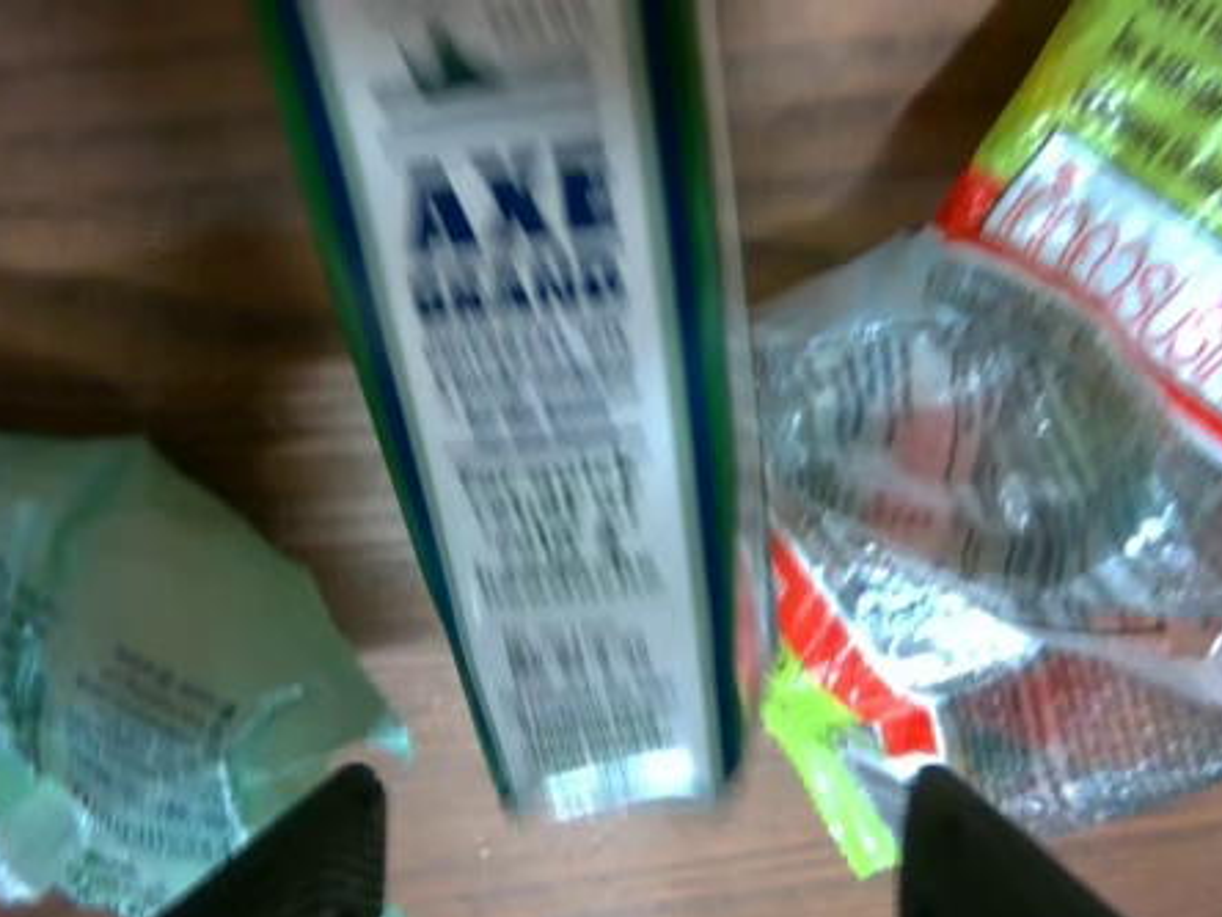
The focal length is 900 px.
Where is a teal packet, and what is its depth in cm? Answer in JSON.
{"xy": [61, 689], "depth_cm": 9.4}
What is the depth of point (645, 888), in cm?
23.4
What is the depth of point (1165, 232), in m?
0.08
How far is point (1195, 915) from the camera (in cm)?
27.9
